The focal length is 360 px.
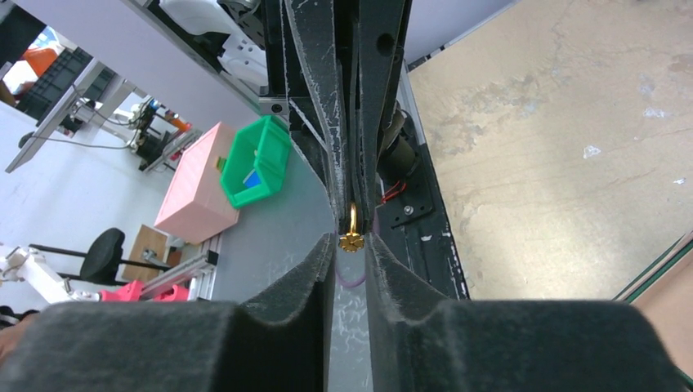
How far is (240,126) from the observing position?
0.855 metres

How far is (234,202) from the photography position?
2.498 ft

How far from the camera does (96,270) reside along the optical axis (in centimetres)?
194.4

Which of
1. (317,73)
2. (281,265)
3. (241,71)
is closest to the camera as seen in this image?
(317,73)

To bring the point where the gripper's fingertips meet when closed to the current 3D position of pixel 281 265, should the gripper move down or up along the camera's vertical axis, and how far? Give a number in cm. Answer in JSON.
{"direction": "down", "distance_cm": 9.8}

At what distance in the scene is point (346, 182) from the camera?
0.487 feet

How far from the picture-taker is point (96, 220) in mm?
2539

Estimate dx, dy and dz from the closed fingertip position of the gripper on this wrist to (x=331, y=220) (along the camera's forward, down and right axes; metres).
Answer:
(0.449, 0.016, -0.035)

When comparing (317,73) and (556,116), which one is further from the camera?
(556,116)

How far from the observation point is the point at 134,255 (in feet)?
8.908

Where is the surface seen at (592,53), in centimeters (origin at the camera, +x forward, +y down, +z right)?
(45.6, -19.3, 31.1)

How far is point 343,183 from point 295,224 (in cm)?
51.9

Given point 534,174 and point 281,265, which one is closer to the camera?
point 534,174

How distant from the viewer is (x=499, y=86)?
52.7cm

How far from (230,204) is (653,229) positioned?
27.72 inches

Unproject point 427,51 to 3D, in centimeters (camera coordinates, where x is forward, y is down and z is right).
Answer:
(71.2, -30.2, 15.0)

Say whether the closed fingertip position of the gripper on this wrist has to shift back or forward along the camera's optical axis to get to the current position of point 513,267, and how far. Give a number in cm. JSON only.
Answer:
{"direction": "forward", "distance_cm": 24.0}

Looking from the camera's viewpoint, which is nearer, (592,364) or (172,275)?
(592,364)

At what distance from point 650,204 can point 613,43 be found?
23.4 cm

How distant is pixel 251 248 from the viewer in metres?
0.708

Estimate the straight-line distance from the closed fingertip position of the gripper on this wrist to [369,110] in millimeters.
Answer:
55

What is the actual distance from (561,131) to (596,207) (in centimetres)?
11.2

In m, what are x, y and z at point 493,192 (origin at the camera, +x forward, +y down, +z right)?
(0.449, -0.012, 0.177)

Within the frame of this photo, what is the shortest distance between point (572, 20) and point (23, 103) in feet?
9.544

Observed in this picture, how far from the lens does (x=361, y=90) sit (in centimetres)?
15.0

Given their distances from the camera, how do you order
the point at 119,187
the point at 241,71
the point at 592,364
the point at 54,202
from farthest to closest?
1. the point at 119,187
2. the point at 54,202
3. the point at 241,71
4. the point at 592,364

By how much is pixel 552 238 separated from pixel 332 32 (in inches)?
13.43
